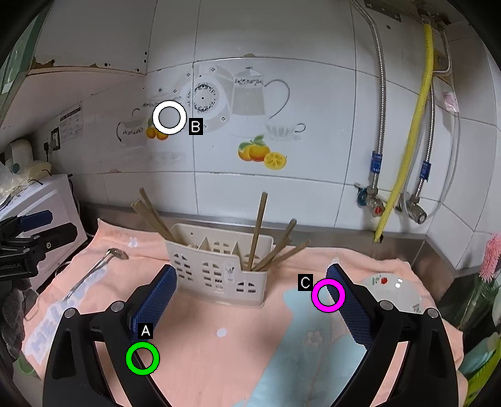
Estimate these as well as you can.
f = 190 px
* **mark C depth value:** 389 millimetres.
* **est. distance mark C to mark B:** 537 millimetres.
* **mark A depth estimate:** 228 millimetres.
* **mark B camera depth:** 361 millimetres.
